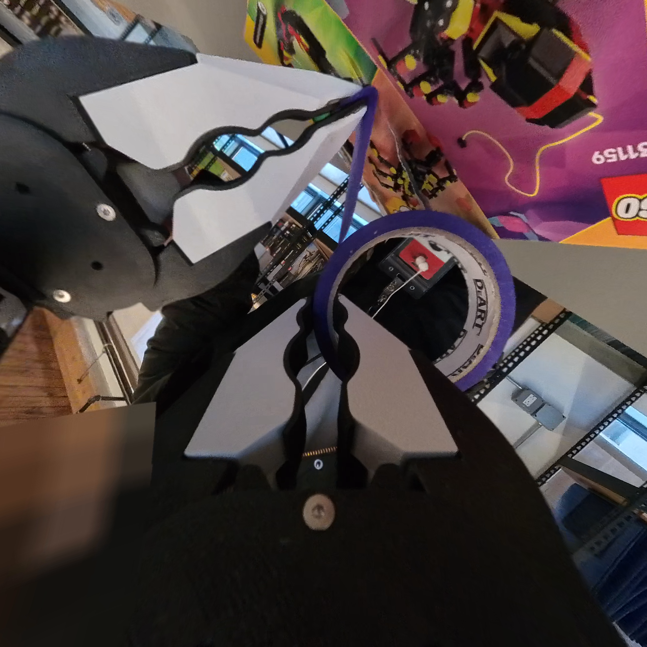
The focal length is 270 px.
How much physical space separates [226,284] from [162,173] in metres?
0.295

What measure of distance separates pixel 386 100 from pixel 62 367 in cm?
399.3

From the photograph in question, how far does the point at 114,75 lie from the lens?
3.46 inches

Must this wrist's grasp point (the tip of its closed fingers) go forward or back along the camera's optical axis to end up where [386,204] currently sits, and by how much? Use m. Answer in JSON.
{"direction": "forward", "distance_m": 0.028}

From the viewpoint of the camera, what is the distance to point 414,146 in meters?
0.117

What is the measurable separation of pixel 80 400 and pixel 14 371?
0.622 meters

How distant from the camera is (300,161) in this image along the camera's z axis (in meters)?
0.115

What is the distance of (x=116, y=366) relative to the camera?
265.2 cm

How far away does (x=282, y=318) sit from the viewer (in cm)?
11.4

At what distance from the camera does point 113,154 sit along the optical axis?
10.4 centimetres

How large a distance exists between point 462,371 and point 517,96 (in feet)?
0.348

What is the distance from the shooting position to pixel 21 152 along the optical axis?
0.089 meters

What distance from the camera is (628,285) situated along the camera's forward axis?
0.145 metres

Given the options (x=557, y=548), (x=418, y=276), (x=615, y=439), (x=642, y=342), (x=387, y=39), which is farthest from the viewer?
(x=615, y=439)

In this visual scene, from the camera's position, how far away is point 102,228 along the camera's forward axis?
0.349ft

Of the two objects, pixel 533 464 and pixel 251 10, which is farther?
pixel 533 464

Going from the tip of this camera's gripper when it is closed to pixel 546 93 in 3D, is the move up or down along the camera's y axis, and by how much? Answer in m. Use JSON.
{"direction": "up", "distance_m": 0.042}

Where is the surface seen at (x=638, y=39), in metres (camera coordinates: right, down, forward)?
(0.056, -0.051, 0.048)

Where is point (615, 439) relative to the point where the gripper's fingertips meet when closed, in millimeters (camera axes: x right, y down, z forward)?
(1539, 627, 1278)

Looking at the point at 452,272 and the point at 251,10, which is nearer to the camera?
the point at 251,10

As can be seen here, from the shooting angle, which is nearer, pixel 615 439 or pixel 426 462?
pixel 426 462

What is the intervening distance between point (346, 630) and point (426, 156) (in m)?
0.145

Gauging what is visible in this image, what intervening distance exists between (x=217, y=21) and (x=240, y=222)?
0.888 ft

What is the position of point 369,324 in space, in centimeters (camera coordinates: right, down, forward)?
(1.9, 0.0, 11.0)

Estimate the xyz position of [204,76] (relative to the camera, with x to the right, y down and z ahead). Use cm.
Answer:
(-4.1, -8.5, 9.4)

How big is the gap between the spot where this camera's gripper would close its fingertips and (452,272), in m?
0.277

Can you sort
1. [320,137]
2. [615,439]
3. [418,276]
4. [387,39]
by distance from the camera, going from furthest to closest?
[615,439] > [418,276] > [320,137] > [387,39]
